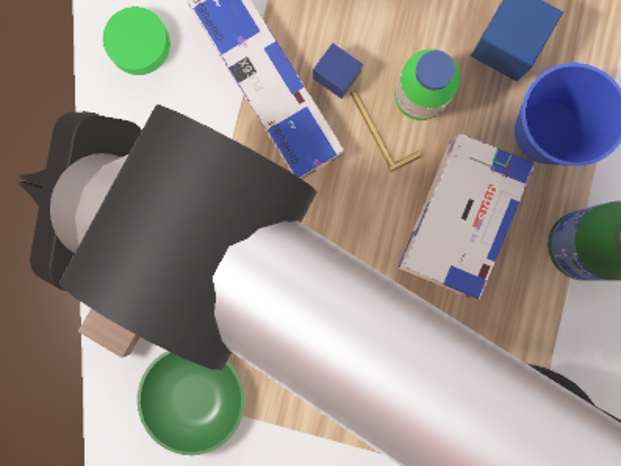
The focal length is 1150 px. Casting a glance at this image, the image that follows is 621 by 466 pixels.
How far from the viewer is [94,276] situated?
59.0cm

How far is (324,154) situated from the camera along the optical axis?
0.997 meters

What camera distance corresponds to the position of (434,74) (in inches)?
35.78

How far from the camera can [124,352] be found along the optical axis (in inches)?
38.63

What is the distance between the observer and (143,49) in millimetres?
1006

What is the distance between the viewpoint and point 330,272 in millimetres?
589

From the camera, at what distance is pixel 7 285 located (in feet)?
6.481

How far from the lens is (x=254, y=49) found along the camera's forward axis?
3.283ft

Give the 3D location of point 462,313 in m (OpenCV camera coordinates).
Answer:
(0.132, 0.070, 1.026)
